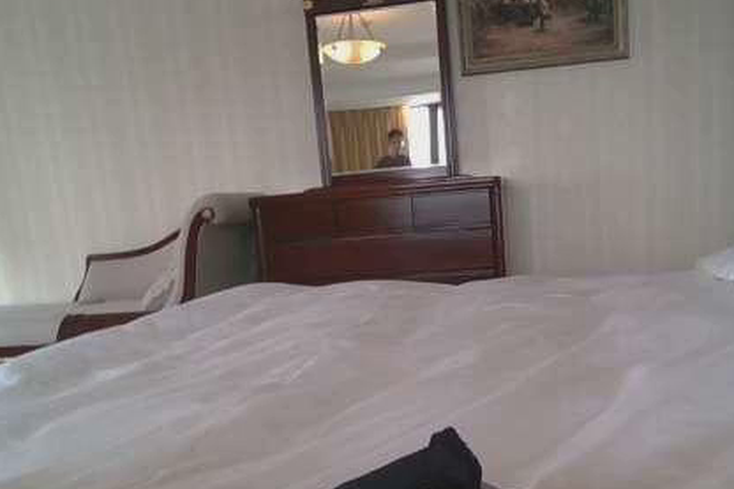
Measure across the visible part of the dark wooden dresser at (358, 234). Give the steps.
True size ≈ 115.1 cm
Edge pixels: (256, 239), (501, 228)
Apparent size = √((501 − 256)² + (239 − 228)²) = 245 px
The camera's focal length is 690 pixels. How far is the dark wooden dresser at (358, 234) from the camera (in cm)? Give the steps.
Depth = focal length × true size / apparent size = 690 × 115.1 / 245 = 324.2 cm
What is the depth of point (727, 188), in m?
3.363
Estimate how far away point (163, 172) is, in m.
3.746
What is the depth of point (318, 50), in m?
3.450
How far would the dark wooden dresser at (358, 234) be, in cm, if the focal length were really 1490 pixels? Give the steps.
Depth = focal length × true size / apparent size = 1490 × 115.1 / 245 = 700.0 cm
